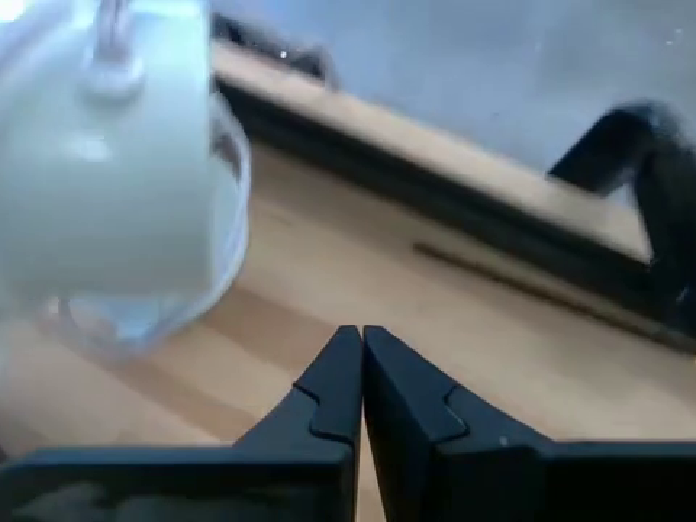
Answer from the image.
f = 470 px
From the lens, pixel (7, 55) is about 8.8 centimeters away.
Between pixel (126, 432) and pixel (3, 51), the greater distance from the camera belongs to pixel (126, 432).
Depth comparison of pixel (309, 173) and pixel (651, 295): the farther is pixel (309, 173).
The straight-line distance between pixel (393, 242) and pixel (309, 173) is 5.6 centimeters.
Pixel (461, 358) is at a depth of 21.7 centimeters.
